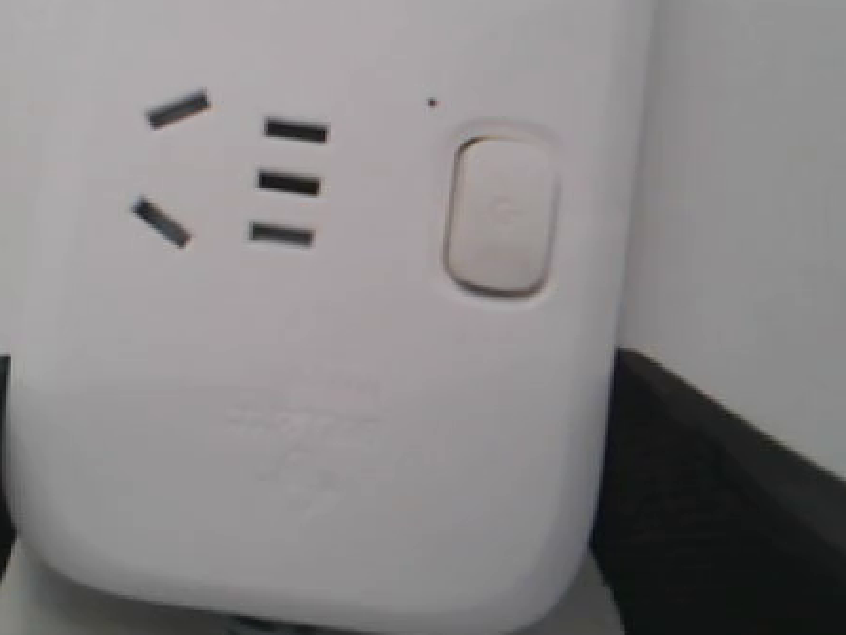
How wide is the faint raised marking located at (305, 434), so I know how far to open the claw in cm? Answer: It measures about 1.4 centimeters.
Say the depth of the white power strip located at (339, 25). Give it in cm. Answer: The depth is 11.3 centimeters.
